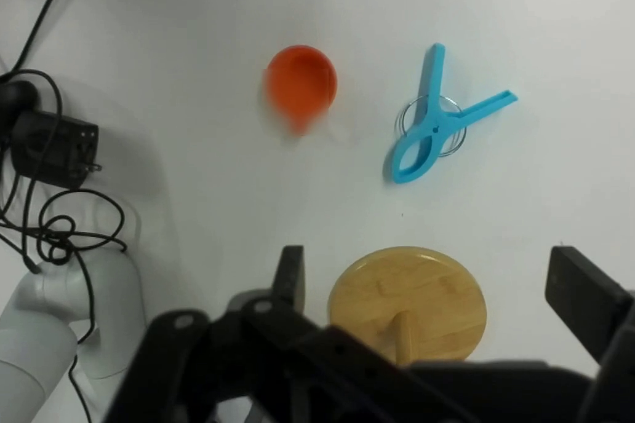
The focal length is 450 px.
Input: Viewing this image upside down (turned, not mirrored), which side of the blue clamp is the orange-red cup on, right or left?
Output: Right.
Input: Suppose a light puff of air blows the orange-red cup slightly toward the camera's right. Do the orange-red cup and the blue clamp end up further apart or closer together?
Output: Closer together.
